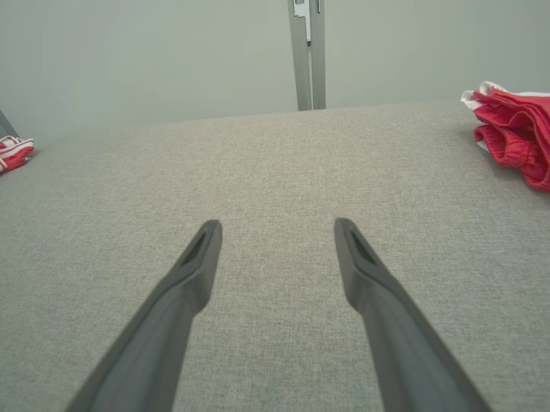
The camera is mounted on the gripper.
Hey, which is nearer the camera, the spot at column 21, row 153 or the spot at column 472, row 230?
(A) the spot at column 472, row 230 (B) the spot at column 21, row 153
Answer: (A)
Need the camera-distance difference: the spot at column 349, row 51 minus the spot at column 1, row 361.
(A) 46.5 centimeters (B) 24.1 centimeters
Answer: (A)
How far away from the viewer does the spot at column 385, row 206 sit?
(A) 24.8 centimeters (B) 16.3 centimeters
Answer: (A)
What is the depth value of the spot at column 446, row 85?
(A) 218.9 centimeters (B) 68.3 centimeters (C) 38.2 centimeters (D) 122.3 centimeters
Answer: (B)
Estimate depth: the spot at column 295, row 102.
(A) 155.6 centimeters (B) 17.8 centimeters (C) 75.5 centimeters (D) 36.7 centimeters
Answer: (C)
